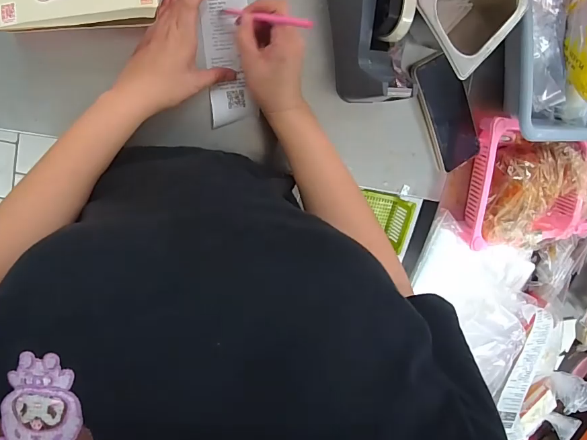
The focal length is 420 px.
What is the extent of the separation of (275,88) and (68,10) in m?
0.221

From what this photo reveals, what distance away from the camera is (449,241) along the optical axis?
587 millimetres

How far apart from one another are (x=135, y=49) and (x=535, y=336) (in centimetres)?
76.2

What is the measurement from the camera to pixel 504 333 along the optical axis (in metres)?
0.615

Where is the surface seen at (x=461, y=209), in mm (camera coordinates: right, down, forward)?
(270, -12, 622)

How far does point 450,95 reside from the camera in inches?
21.35

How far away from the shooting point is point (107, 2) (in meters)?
0.316

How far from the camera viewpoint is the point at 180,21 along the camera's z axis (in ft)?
1.200

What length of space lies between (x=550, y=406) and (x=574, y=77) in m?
0.619

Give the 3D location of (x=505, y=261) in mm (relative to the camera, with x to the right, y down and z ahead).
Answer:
(379, 78, 659)

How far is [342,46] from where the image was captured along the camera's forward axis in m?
0.451

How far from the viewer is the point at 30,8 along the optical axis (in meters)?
0.294

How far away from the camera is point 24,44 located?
0.359 meters

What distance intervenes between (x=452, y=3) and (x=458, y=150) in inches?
8.32

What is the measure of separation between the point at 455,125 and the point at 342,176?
25.4 centimetres

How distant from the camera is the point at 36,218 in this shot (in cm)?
28.0

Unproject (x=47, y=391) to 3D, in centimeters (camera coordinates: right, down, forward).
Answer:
(-9.9, 7.6, 14.1)

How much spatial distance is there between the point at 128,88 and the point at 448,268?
50.5cm
